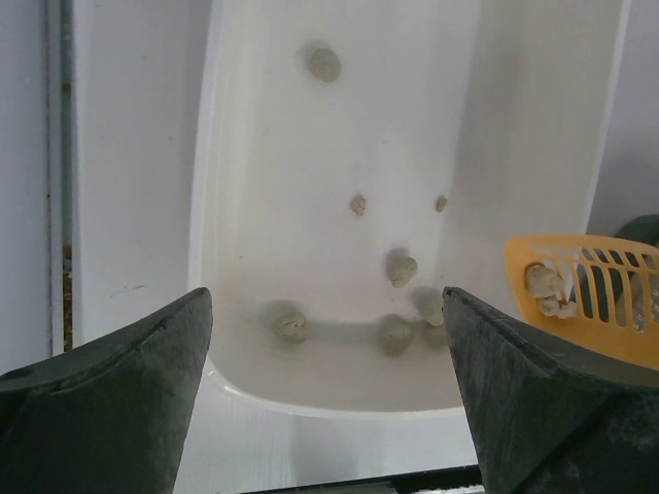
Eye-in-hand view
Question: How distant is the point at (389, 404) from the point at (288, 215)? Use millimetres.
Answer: 192

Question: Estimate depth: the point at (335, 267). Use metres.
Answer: 0.398

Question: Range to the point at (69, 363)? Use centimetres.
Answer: 8.1

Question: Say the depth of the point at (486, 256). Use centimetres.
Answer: 43.5

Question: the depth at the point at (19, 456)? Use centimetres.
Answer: 6.1

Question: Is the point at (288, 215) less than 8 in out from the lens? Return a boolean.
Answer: false

